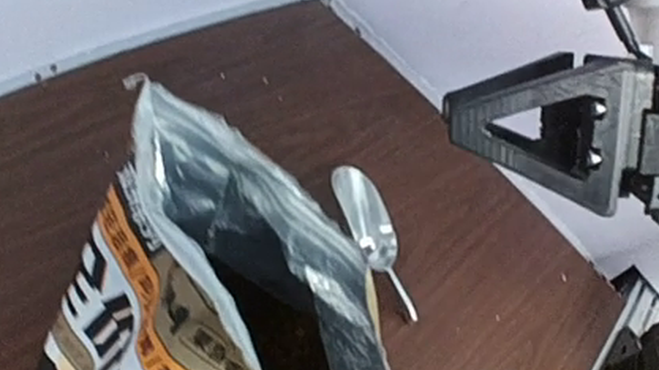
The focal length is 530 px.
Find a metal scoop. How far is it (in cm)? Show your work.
Location: (357, 195)
Edges: (345, 166), (412, 321)
Span in pixels = √((412 - 345)² + (321 - 166)²) = 169 px
Physical span ≈ 18.3 cm
Depth = focal length · physical span / span in pixels = 530 · 18.3 / 169 = 57.4 cm
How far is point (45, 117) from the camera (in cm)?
53.2
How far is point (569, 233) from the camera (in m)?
0.811
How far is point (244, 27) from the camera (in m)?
0.756
